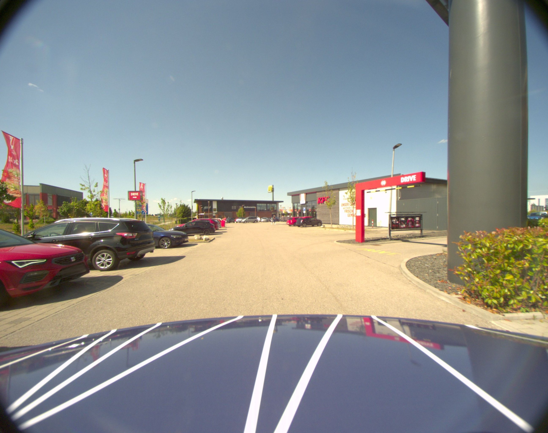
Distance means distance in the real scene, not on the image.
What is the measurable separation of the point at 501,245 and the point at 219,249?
10.2 m

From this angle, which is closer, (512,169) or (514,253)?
(514,253)

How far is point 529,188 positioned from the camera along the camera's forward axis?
379 centimetres

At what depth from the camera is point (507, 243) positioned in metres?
2.93

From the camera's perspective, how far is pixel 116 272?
21.4 ft

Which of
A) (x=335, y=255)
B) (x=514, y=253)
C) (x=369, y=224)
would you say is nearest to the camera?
(x=514, y=253)

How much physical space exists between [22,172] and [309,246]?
56.3ft

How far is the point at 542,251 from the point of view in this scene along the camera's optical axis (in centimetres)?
270

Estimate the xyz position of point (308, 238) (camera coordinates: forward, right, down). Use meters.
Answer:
(14.73, 2.59, 1.52)

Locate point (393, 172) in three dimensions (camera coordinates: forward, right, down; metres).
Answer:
(12.84, 7.89, -3.10)

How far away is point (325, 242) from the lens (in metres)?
12.3

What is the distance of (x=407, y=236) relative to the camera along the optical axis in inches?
541

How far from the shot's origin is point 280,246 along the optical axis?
11.3 meters

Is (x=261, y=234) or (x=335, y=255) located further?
(x=261, y=234)

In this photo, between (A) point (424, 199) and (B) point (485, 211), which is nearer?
(B) point (485, 211)

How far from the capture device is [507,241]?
2951 millimetres

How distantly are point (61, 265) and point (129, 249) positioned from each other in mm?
2036

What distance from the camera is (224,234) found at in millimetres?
20128

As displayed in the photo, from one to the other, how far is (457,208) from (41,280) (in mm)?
8873

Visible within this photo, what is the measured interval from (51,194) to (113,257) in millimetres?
85605

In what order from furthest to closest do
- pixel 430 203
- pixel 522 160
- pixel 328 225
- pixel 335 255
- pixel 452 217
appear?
pixel 328 225, pixel 430 203, pixel 335 255, pixel 452 217, pixel 522 160

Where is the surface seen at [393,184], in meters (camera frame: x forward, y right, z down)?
(8.68, 5.36, -1.54)

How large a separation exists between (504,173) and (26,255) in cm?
991
